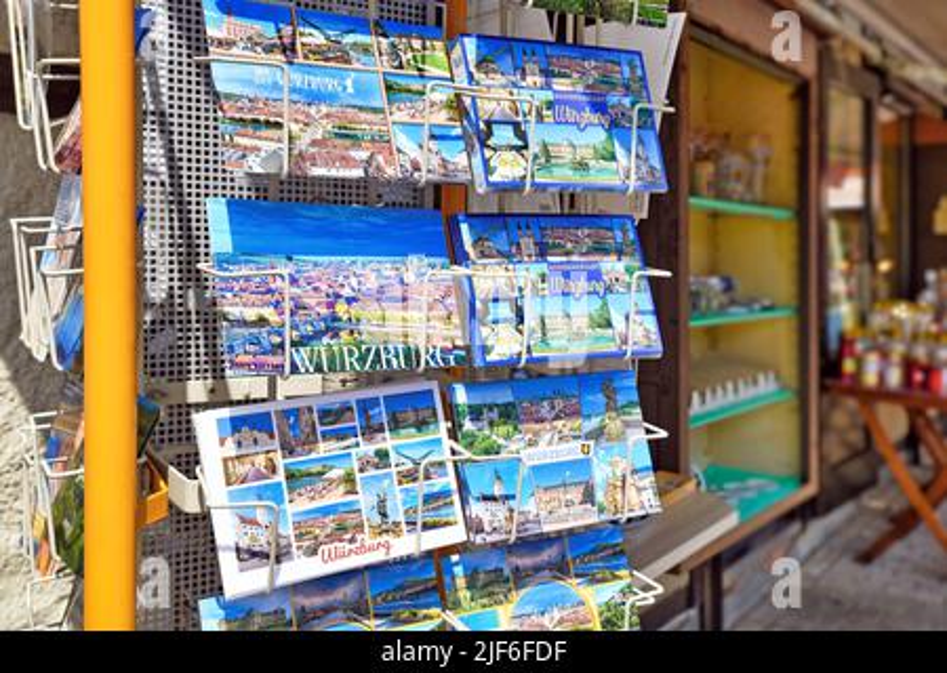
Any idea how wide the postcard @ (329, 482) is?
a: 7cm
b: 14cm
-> b
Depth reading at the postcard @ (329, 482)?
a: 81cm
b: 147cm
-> a
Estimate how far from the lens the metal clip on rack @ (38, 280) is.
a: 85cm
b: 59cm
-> a
